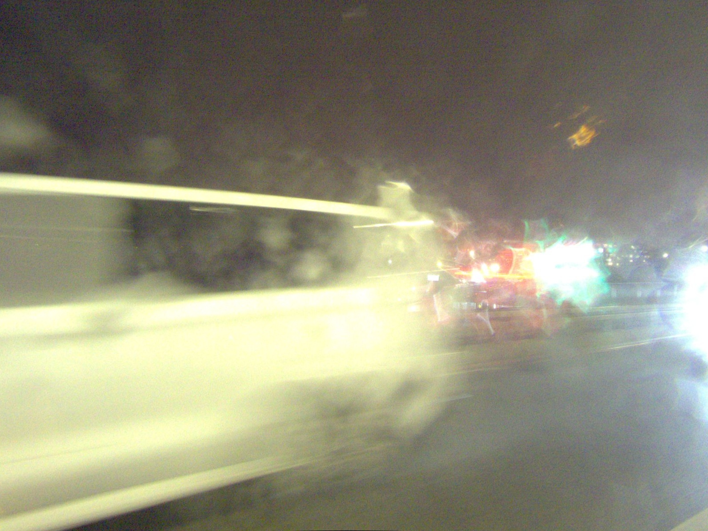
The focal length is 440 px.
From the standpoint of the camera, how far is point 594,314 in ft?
32.9

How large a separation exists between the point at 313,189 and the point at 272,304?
0.78 m

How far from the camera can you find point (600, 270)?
2893 centimetres

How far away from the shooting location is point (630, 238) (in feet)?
191

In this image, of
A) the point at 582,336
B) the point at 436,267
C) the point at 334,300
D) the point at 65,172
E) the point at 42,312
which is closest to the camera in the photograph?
the point at 42,312

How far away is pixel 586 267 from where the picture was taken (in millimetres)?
29340

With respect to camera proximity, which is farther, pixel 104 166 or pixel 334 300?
pixel 334 300

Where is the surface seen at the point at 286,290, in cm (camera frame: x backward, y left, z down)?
(-272, 42, 15)

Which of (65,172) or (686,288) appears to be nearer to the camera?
(65,172)

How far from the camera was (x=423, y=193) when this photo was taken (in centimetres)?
344

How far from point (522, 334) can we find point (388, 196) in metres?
7.04

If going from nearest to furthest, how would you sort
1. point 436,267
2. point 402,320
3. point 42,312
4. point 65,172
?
point 42,312 → point 65,172 → point 402,320 → point 436,267

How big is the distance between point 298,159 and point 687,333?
12516mm

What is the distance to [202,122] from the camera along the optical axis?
7.95 feet

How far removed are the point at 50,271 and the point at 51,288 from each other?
11 centimetres

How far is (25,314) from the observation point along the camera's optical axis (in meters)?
2.03

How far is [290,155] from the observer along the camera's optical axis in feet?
8.86

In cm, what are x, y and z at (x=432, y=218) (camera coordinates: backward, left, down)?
(-349, -62, -36)

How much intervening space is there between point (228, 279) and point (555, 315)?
27.3ft

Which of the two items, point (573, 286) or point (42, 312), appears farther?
point (573, 286)

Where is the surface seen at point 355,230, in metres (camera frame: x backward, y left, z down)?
(-2.97, -0.01, -0.23)

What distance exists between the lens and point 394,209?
3.30 m

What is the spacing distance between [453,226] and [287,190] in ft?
4.87
